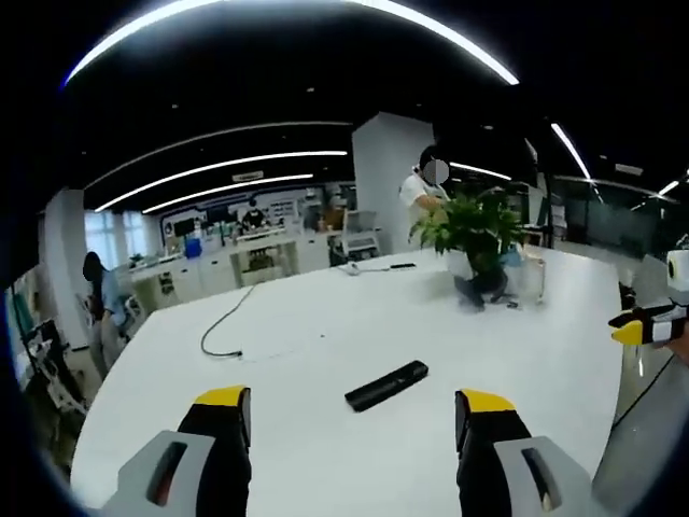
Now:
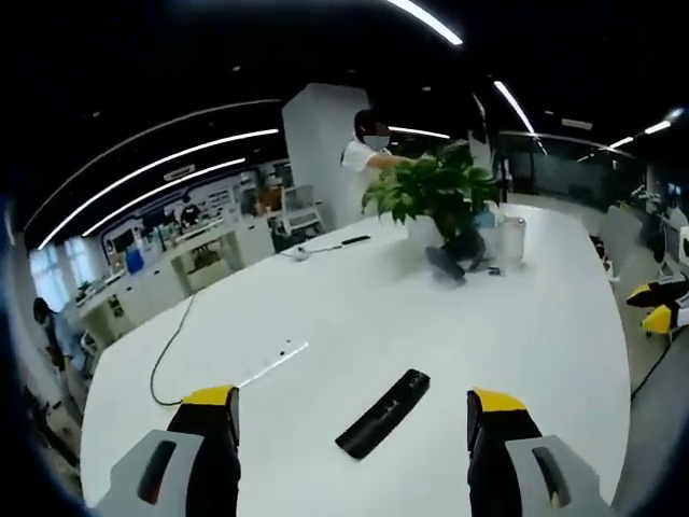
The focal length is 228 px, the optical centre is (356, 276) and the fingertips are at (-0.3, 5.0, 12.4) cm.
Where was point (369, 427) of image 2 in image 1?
[374, 393]
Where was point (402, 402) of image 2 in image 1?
[403, 380]
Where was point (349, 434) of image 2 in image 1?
[356, 393]
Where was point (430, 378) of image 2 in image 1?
[428, 370]
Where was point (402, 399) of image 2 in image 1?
[403, 378]
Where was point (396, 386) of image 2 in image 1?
[401, 369]
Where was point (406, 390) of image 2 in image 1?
[409, 374]
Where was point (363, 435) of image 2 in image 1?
[367, 398]
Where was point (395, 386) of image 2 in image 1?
[400, 369]
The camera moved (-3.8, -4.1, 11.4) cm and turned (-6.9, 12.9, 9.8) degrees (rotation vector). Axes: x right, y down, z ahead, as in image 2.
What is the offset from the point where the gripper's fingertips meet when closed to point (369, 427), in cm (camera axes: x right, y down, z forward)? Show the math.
Match in image 1: (374, 393)
Lens distortion: too large to triangulate
Depth ≈ 23.0 cm
Right of the camera ≈ 1.6 cm
Down from the camera ≈ 18.1 cm
Offset = (right, down, depth) − fingertips = (1.6, 18.1, 23.0) − (-0.3, 5.0, 12.4) = (1.9, 13.1, 10.6) cm
Between the fingers? no
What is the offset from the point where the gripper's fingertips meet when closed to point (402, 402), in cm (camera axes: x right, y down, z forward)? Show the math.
Match in image 1: (403, 380)
Lens distortion: too large to triangulate
Depth ≈ 25.6 cm
Right of the camera ≈ 5.9 cm
Down from the camera ≈ 16.0 cm
Offset = (right, down, depth) − fingertips = (5.9, 16.0, 25.6) − (-0.3, 5.0, 12.4) = (6.2, 11.0, 13.2) cm
Between the fingers? no
